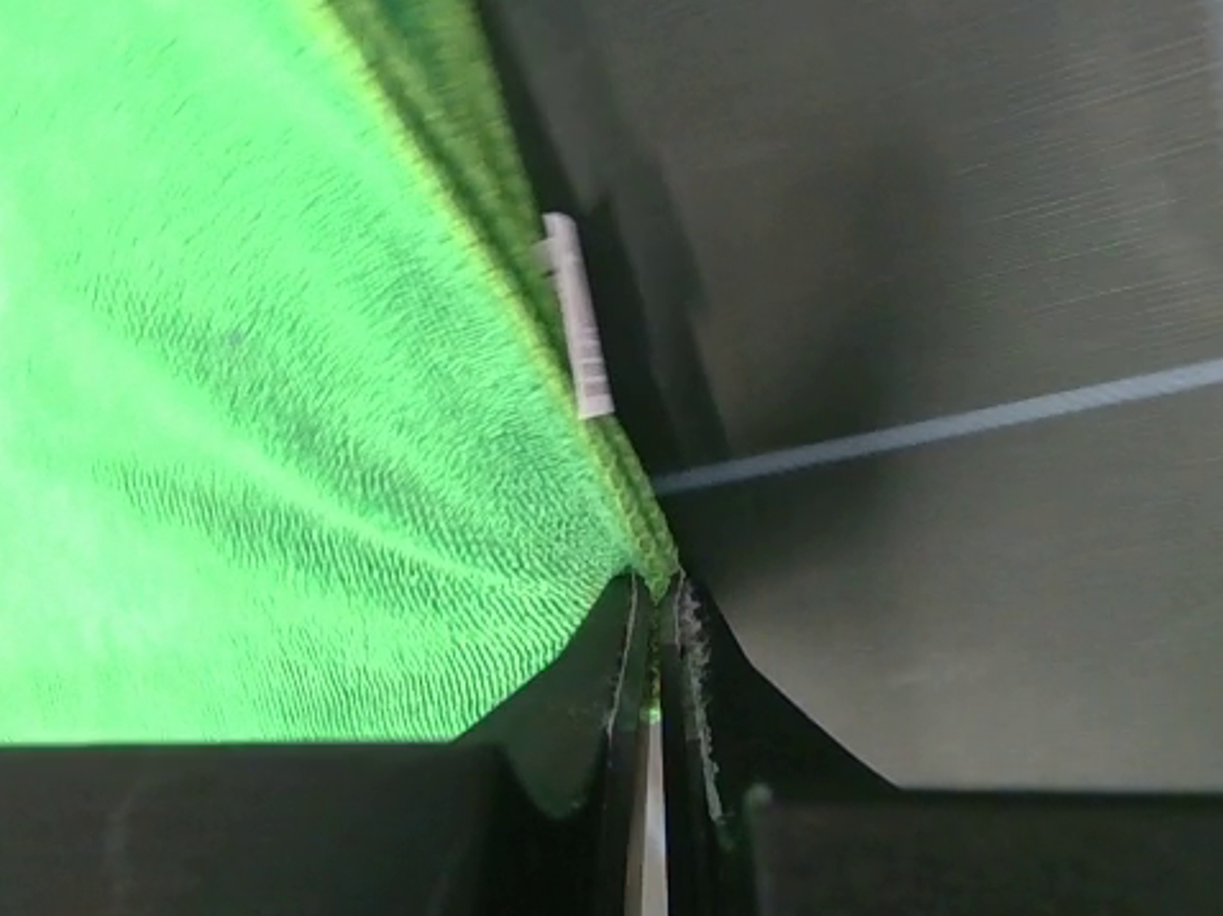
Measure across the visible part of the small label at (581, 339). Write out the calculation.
True span ≈ 2.7 cm
Opposite edges: (553, 217), (600, 416)
Span in pixels = √((600 − 553)² + (416 − 217)²) = 204 px
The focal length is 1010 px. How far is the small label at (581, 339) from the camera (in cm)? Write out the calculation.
Depth = focal length × true span / span in pixels = 1010 × 2.7 / 204 = 13.4 cm
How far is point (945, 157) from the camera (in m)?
0.116
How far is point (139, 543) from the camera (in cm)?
17.6
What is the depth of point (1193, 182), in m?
0.109
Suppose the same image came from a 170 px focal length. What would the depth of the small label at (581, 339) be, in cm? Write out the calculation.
Depth = focal length × true span / span in pixels = 170 × 2.7 / 204 = 2.3 cm
